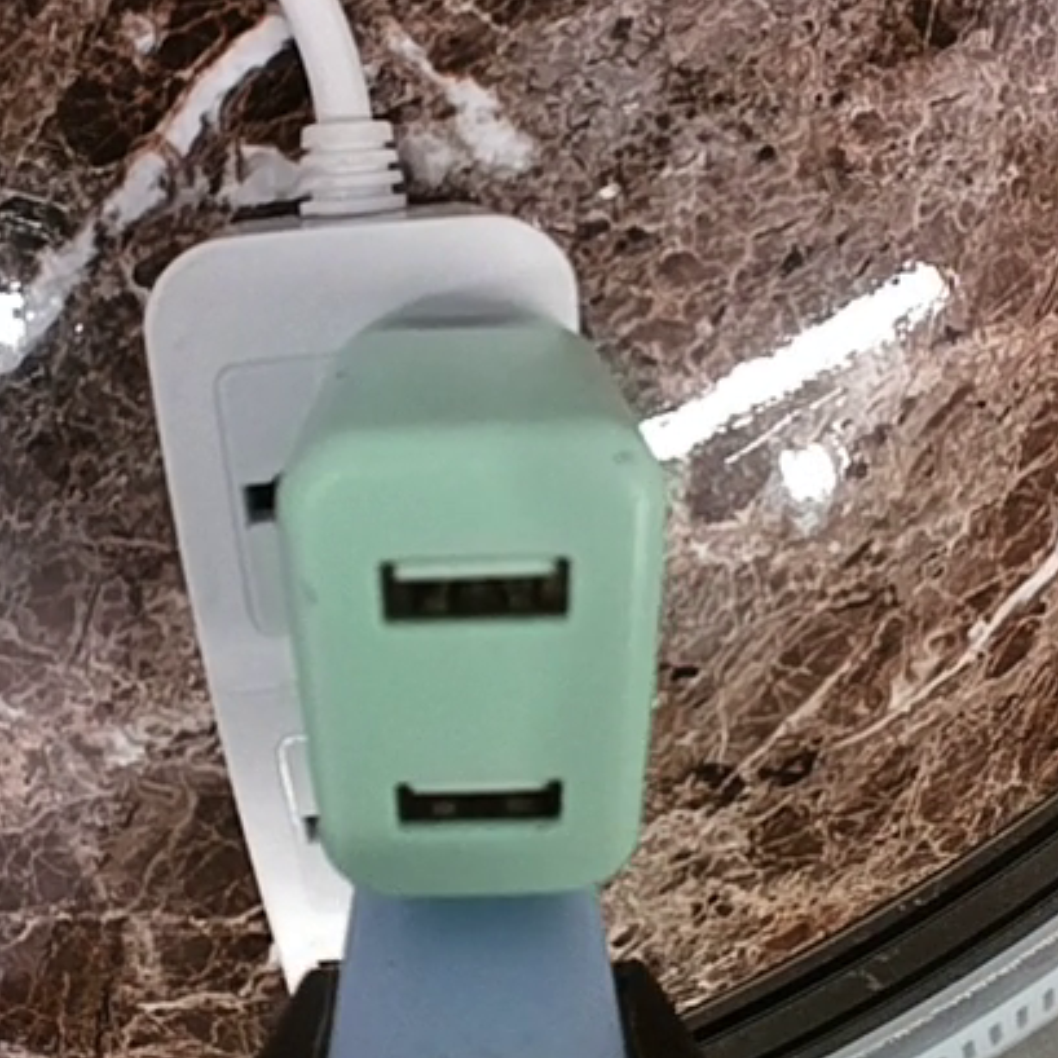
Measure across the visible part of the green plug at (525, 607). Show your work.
Actual span ≈ 2.5 cm
Endpoints: (288, 607), (658, 607)
Span in pixels = 658 - 288 = 370 px
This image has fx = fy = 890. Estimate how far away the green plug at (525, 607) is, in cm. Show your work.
Distance from the camera = focal length · actual span / span in pixels = 890 · 2.5 / 370 = 6.0 cm
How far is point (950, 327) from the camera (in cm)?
13.5
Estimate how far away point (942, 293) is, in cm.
13.2
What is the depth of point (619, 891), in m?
0.17
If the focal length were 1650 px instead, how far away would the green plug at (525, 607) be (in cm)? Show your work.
Distance from the camera = focal length · actual span / span in pixels = 1650 · 2.5 / 370 = 11.1 cm
